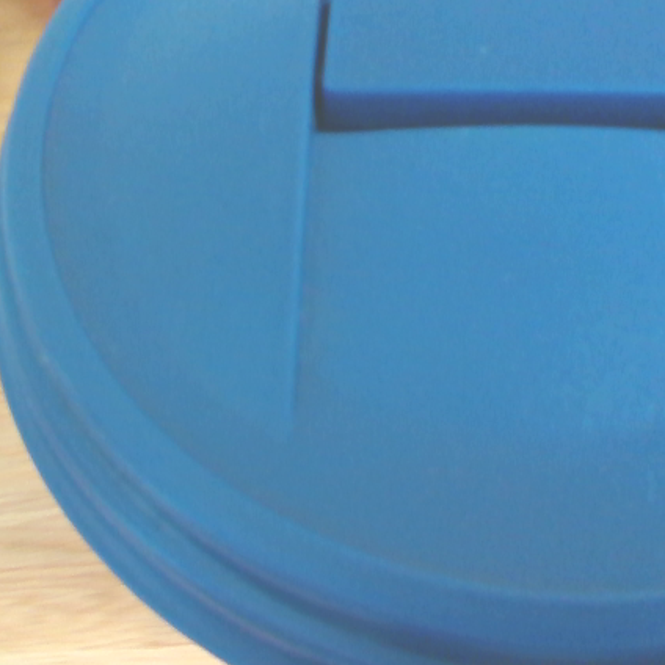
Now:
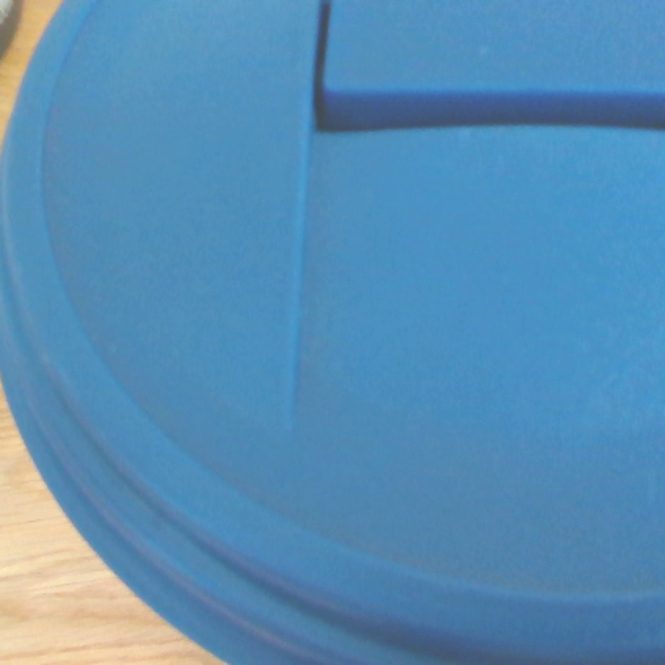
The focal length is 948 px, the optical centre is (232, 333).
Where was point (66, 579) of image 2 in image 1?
[9, 513]
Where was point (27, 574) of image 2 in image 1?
out of view
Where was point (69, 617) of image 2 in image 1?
[10, 542]
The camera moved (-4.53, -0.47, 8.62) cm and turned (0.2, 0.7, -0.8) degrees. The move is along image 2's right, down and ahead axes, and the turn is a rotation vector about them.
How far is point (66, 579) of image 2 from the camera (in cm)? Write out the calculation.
In image 1: (9, 513)
Lens distortion: small
Corrected for the turn = (9, 513) rotated by (-0.2, -0.7, 0.8) degrees = (-6, 514)
Shift in x = -6 - 66 = -72 px
Pixels from centre = -6 - 232 = -238 px
Depth = (focal length * move right - pixels from centre * move ahead) / shift = (948 * (-4.53) - (-238) * 8.62) / (-72) = (-4294.44 - (-2051.56)) / (-72) = -2242.88 / (-72) = 31.2 cm
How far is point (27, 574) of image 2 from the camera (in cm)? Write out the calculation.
In image 1: out of view, so can't triangulate
Depth ~ 31.6 cm
